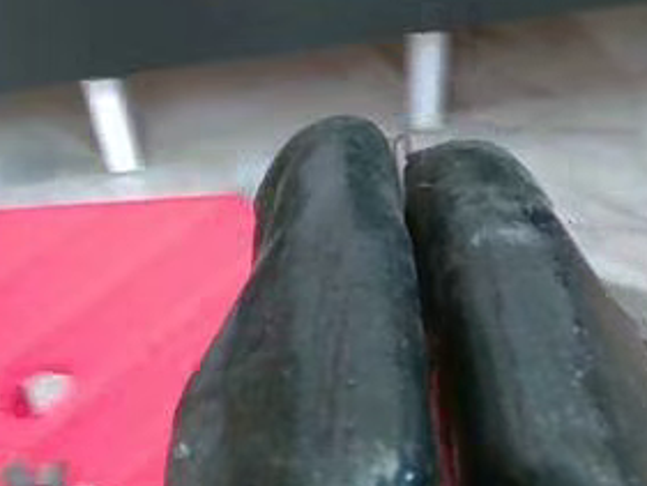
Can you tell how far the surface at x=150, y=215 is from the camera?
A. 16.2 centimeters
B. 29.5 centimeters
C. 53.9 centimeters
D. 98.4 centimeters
C
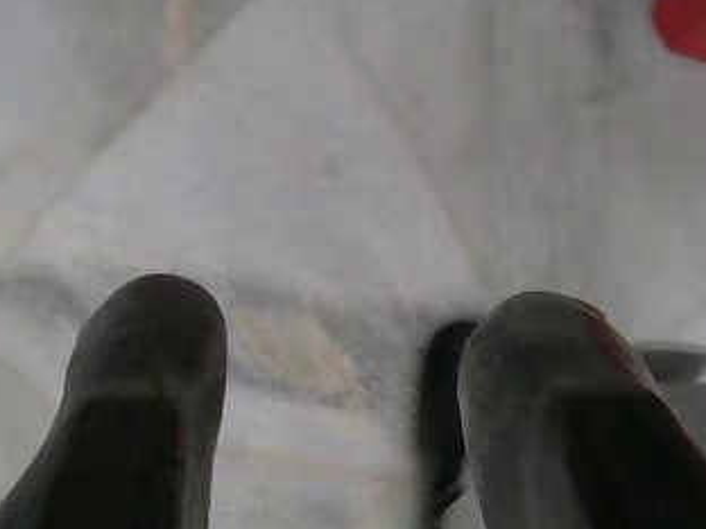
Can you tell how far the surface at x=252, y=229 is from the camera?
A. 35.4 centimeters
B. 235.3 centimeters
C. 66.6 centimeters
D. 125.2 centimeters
C
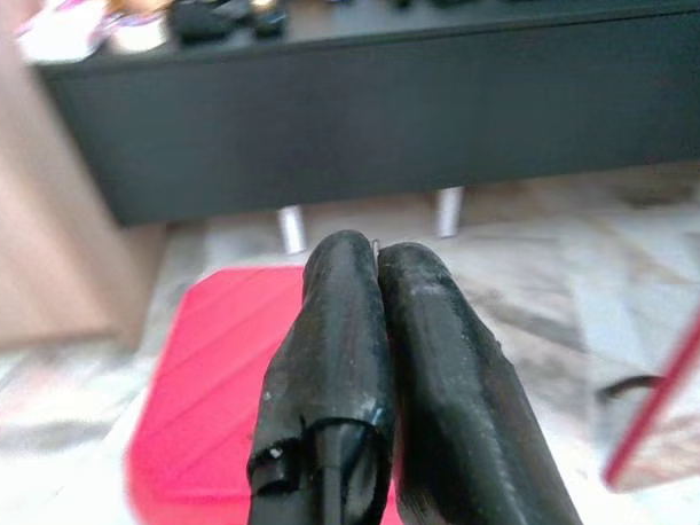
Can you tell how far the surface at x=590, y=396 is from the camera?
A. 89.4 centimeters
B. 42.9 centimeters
A
